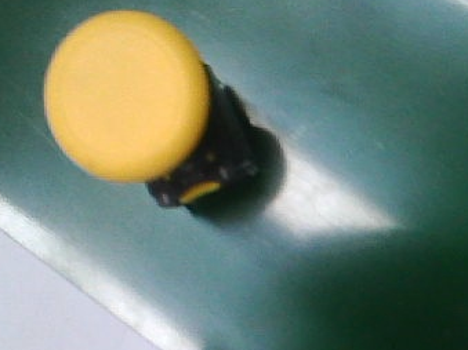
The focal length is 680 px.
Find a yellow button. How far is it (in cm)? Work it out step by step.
Position in the image: (124, 83)
Opposite edges: (127, 11), (127, 181)
Size in the image = 181 − 11 = 170 px
True size ≈ 3.7 cm
Distance from the camera = focal length × true size ÷ size in the image = 680 × 3.7 ÷ 170 = 14.8 cm
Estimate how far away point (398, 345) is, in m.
0.216
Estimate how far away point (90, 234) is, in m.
0.231
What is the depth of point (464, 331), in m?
0.213
